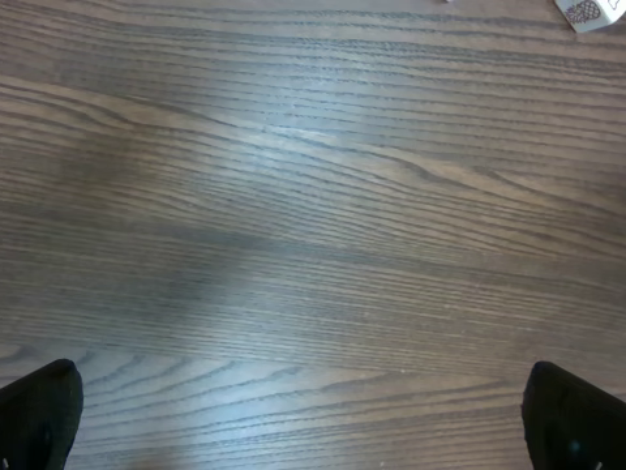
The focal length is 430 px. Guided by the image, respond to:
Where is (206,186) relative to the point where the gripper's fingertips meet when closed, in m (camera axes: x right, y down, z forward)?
(-0.063, -0.065, 0.170)

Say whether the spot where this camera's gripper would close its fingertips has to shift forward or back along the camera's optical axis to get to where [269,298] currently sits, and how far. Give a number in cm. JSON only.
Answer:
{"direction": "forward", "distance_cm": 19.6}

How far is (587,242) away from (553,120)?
104 millimetres

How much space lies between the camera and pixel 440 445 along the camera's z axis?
0.355 m

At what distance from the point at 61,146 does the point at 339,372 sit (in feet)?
0.786

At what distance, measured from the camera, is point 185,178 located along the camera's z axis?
26.1 centimetres

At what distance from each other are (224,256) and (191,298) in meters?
0.036

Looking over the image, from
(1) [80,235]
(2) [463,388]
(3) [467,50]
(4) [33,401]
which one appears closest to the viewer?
(4) [33,401]

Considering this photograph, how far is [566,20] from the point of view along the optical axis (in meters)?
0.299

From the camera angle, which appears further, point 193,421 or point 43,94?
point 193,421

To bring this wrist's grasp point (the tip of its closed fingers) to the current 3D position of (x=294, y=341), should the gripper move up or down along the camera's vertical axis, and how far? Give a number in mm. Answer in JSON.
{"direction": "down", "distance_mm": 42}

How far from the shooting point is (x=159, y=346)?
28.0 centimetres

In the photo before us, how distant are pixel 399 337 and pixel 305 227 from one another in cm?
11.4

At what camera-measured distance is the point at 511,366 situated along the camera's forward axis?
0.354 m

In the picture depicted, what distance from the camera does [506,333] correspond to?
346 millimetres

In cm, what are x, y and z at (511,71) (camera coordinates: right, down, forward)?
(13.8, -11.4, 29.8)

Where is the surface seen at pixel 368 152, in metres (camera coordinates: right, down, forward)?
(0.037, -0.055, 0.286)

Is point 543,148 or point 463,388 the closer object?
point 543,148

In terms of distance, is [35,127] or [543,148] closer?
[35,127]

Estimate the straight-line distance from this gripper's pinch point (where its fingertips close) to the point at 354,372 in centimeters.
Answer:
23.8

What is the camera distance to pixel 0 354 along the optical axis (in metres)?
0.256

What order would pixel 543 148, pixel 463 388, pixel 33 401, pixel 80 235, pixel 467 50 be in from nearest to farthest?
1. pixel 33 401
2. pixel 80 235
3. pixel 467 50
4. pixel 543 148
5. pixel 463 388

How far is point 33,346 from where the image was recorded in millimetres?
260

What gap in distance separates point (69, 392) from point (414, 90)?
26.5 cm

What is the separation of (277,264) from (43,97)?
0.170 metres

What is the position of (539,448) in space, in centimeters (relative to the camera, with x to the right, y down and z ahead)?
(4.5, 4.2, 8.5)

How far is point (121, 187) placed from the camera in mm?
253
